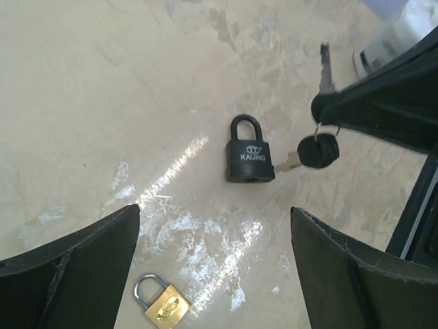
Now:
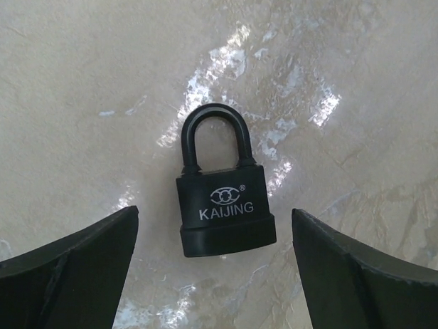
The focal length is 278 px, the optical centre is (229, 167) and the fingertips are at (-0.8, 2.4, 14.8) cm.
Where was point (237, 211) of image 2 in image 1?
[258, 158]
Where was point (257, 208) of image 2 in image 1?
[266, 159]
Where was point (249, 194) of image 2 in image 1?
[263, 152]
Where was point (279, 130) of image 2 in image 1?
[272, 135]
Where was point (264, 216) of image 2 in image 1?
[269, 165]
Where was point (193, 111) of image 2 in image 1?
[235, 117]
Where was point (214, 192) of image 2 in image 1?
[248, 147]
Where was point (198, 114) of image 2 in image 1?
[237, 118]
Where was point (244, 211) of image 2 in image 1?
[261, 159]
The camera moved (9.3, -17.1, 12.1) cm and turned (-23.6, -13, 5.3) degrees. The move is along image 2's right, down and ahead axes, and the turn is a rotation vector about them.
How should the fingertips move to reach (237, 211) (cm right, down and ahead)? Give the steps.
Same point in image 1: (258, 158)
Lens distortion: small
With the camera's turn undone = (258, 158) rotated by (23.6, 13, -5.3) degrees = (325, 24)
Shift in y = 24 - 211 = -187 px
Pixels from centre = 24 - 167 = -143 px
Depth = (focal length * move down - pixels from centre * move ahead) / shift = (278 * (-17.1) - (-143) * 12.1) / (-187) = (-4753.8 - (-1730.3)) / (-187) = -3023.5 / (-187) = 16.2 cm
Right of the camera = (x - centre x) * depth / focal length = (237 - 229) * 16.2 / 278 = 0.5 cm
Down from the camera = (y - centre y) * depth / focal length = (211 - 167) * 16.2 / 278 = 2.6 cm
Offset = (right, down, depth) - fingertips = (0.5, 2.6, 16.2) - (-0.8, 2.4, 14.8) = (1.3, 0.2, 1.4) cm
Between the fingers? maybe
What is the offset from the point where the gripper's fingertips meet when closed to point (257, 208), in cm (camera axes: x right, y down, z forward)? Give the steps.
Same point in image 1: (266, 159)
Lens distortion: small
With the camera's turn undone = (266, 159) rotated by (23.6, 13, -5.3) degrees = (335, 23)
Shift in y = 23 - 208 = -185 px
Pixels from centre = 23 - 167 = -144 px
Depth = (focal length * move down - pixels from centre * move ahead) / shift = (278 * (-17.1) - (-144) * 12.1) / (-185) = (-4753.8 - (-1742.4)) / (-185) = -3011.4 / (-185) = 16.3 cm
Right of the camera = (x - centre x) * depth / focal length = (257 - 229) * 16.3 / 278 = 1.6 cm
Down from the camera = (y - centre y) * depth / focal length = (208 - 167) * 16.3 / 278 = 2.4 cm
Offset = (right, down, depth) - fingertips = (1.6, 2.4, 16.3) - (-0.8, 2.4, 14.8) = (2.4, 0.0, 1.5) cm
Between the fingers? maybe
